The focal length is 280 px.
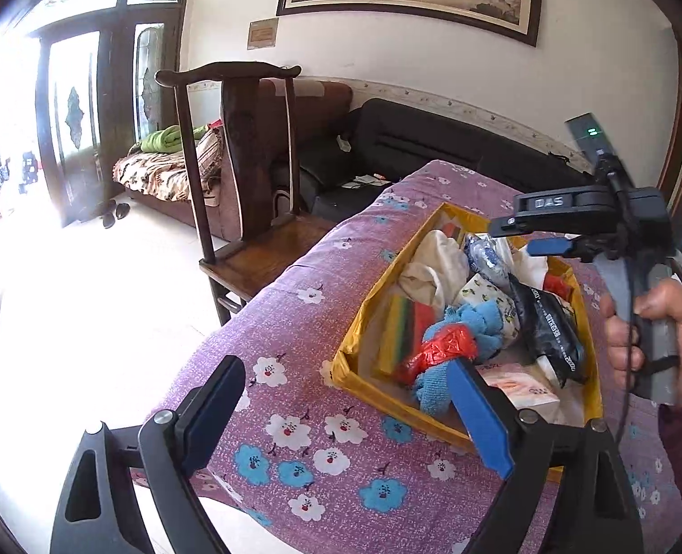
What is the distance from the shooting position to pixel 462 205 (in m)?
0.499

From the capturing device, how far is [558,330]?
0.611 ft

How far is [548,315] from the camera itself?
0.657 feet

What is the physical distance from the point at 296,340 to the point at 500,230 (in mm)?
206

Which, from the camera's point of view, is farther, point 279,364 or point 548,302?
point 548,302

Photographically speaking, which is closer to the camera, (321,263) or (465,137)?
(321,263)

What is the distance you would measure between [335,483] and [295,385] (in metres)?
0.071

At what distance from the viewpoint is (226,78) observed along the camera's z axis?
0.510 metres

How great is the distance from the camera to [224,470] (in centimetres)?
13.2

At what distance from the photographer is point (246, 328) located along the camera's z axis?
0.208 meters

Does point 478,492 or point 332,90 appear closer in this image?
point 478,492

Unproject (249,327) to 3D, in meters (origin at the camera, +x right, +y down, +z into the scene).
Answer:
(-0.073, 0.040, 0.210)

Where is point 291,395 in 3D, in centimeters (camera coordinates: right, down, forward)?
(-3.3, 7.8, 16.9)

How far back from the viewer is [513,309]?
23.9 centimetres

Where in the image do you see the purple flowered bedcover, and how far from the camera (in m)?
(303, 330), 0.213 m

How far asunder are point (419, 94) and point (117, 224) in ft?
7.939

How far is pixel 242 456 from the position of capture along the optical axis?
5.36 inches

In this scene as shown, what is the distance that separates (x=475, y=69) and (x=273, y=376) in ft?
6.423
